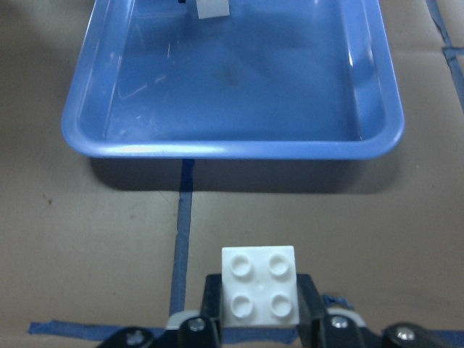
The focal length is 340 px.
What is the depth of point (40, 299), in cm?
23.7
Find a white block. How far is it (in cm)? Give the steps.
Position in the image: (259, 297)
Edges: (259, 246), (261, 325)
Apparent size = √((261 - 259)² + (325 - 246)²) = 79 px
Physical size ≈ 3.2 cm
Depth = focal length × physical size / apparent size = 340 × 3.2 / 79 = 13.8 cm
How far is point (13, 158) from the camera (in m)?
0.29
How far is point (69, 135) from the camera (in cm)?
25.8
